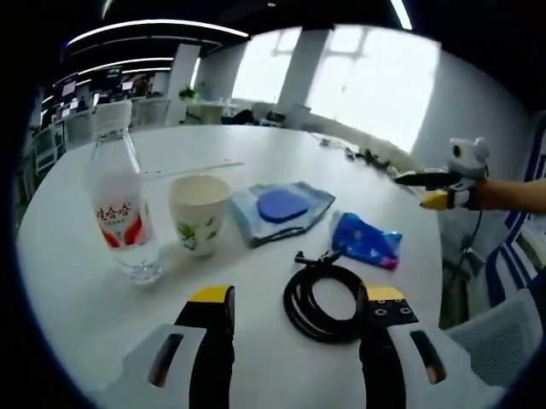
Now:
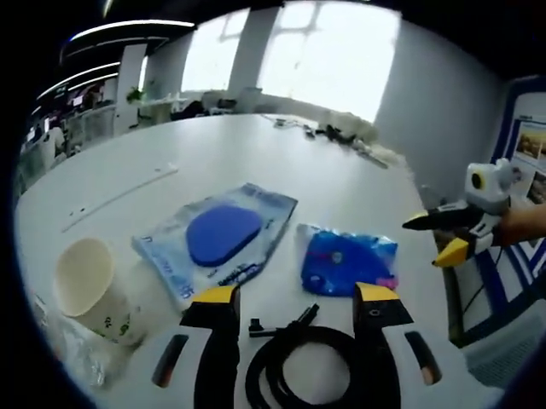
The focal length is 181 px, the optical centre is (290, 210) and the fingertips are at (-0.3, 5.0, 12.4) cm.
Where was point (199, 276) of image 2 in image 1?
[264, 226]
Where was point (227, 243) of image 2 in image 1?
[285, 211]
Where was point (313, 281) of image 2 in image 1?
[339, 245]
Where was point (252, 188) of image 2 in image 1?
[303, 185]
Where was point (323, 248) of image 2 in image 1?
[349, 225]
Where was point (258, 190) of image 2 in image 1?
[308, 186]
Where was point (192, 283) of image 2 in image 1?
[259, 227]
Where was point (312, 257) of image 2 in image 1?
[341, 229]
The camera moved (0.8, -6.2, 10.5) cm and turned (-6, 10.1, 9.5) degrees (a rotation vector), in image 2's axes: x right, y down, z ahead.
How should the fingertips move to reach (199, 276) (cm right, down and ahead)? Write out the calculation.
In image 1: (264, 226)
Lens distortion: too large to triangulate
Estimated depth ≈ 15.7 cm
Right of the camera ≈ -9.2 cm
Down from the camera ≈ 6.7 cm
From the fingertips = (right, down, depth) - fingertips = (-9.2, 6.7, 15.7) - (-0.3, 5.0, 12.4) = (-8.9, 1.7, 3.3) cm
Between the fingers? no
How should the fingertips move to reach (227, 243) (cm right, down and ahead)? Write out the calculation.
In image 1: (285, 211)
Lens distortion: small
Corrected for the turn = (285, 211) rotated by (6, -10.1, -9.5) degrees = (251, 195)
Shift in y = 195 - 243 = -48 px
Pixels from centre = 195 - 210 = -15 px
Depth = (focal length * move down - pixels from centre * move ahead) / shift = (181 * (-6.2) - (-15) * 10.5) / (-48) = (-1122.2 - (-157.5)) / (-48) = -964.7 / (-48) = 20.1 cm
Right of the camera ≈ -7.4 cm
Down from the camera ≈ 3.8 cm
From the fingertips = (right, down, depth) - fingertips = (-7.4, 3.8, 20.1) - (-0.3, 5.0, 12.4) = (-7.1, -1.2, 7.7) cm
Between the fingers? no
